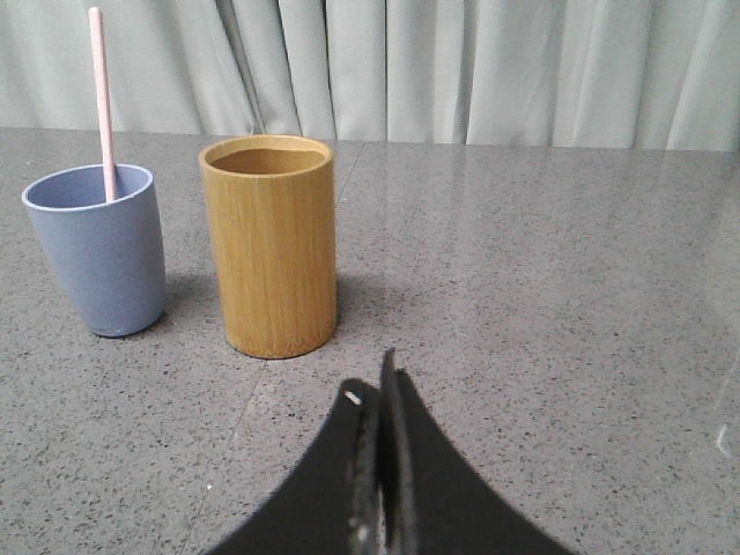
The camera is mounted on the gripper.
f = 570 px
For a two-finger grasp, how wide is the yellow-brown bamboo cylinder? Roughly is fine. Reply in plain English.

To fit around the yellow-brown bamboo cylinder, the fingers should spread 8 centimeters.

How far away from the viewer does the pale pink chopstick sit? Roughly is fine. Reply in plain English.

The range from the camera to the pale pink chopstick is 39 centimeters.

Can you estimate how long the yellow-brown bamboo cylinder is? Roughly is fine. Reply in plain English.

The longest side of the yellow-brown bamboo cylinder is approximately 15 centimeters.

